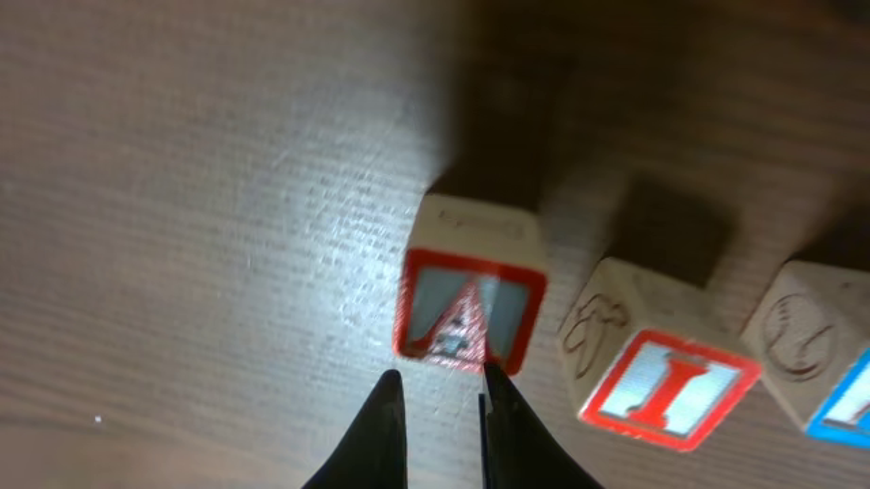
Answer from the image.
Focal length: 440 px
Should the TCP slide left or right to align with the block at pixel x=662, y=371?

Right

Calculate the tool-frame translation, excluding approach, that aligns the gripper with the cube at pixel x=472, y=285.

0.009 m right and 0.026 m up

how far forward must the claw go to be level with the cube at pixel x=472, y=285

0.006 m

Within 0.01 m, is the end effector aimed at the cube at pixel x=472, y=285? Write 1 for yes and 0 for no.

0

